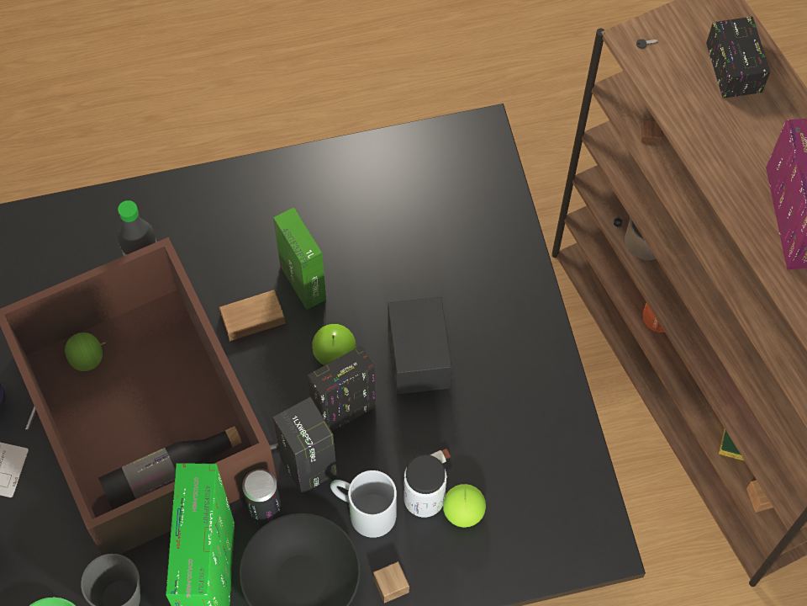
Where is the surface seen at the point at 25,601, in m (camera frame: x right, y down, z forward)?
(-0.596, 0.470, 2.544)

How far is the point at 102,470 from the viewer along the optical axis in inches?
103.63

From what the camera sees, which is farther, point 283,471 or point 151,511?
point 283,471

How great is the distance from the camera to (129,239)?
262.9 centimetres

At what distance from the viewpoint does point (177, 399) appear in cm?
268.4

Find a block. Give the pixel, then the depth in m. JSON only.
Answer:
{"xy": [252, 315], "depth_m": 2.719}

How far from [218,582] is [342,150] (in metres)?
0.869

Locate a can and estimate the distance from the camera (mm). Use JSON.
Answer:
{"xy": [261, 496], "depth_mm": 2479}

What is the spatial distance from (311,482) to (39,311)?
518 mm

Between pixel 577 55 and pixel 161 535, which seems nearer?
pixel 161 535

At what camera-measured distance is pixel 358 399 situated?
2606mm

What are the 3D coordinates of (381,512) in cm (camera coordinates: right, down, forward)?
(-3.4, 32.3, 249.0)

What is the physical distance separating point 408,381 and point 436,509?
21.6cm

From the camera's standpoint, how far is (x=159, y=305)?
2.755m

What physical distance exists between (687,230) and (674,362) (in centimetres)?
53.5

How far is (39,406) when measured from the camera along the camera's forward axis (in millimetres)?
2500

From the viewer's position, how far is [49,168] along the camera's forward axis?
3.780 meters

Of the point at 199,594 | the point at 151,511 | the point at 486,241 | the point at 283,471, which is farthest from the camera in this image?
the point at 486,241

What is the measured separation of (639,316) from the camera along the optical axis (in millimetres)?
3424
